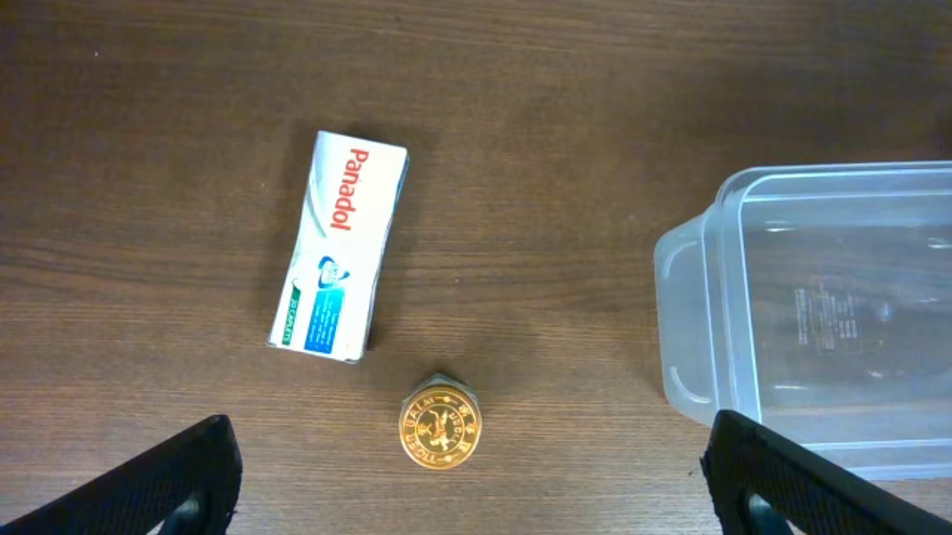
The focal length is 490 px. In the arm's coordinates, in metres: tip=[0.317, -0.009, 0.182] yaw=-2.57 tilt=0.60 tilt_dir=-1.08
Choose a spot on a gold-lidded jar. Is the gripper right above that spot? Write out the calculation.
Gold-lidded jar: at (441, 425)
Going straight down, the gripper lands at: (457, 372)
Offset right in the picture ≈ -0.009 m
Offset up in the picture ≈ -0.022 m
Picture right, in the arm's axes = (cos(yaw), sin(yaw)) = (cos(-2.57), sin(-2.57)) = (-0.841, -0.541)
Picture up, in the arm's axes = (-sin(yaw), cos(yaw)) = (0.541, -0.841)
Move = offset right × picture right + offset up × picture up = -0.009 × (-0.841, -0.541) + (-0.022) × (0.541, -0.841) = (-0.004, 0.023) m
Target = tip + move = (0.317, -0.009) + (-0.004, 0.023) = (0.313, 0.014) m
Length of the move = √((-0.004)² + 0.023²) = 0.023 m
Lined up (within 0.02 m)? 0.023 ≥ 0.02, so no
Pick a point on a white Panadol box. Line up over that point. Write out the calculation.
White Panadol box: at (342, 245)
Going straight down, the gripper lands at: (457, 372)
Offset right in the picture ≈ -0.063 m
Offset up in the picture ≈ 0.068 m
Picture right, in the arm's axes = (cos(yaw), sin(yaw)) = (cos(-2.57), sin(-2.57)) = (-0.841, -0.541)
Picture up, in the arm's axes = (-sin(yaw), cos(yaw)) = (0.541, -0.841)
Move = offset right × picture right + offset up × picture up = -0.063 × (-0.841, -0.541) + 0.068 × (0.541, -0.841) = (0.090, -0.023) m
Target = tip + move = (0.317, -0.009) + (0.090, -0.023) = (0.407, -0.032) m
Length of the move = √(0.090² + (-0.023)²) = 0.093 m
Already lined up (within 0.02 m)? 0.093 ≥ 0.02, so no
